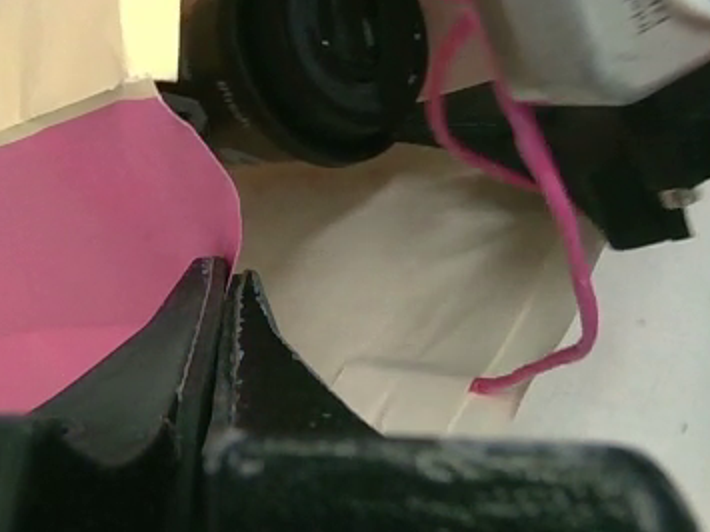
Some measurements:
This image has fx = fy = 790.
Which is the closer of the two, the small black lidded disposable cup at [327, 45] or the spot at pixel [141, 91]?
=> spot at pixel [141, 91]
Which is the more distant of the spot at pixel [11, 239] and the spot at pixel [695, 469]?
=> spot at pixel [695, 469]
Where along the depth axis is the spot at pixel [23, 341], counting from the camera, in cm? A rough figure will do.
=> 20
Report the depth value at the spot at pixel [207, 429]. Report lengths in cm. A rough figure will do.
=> 8
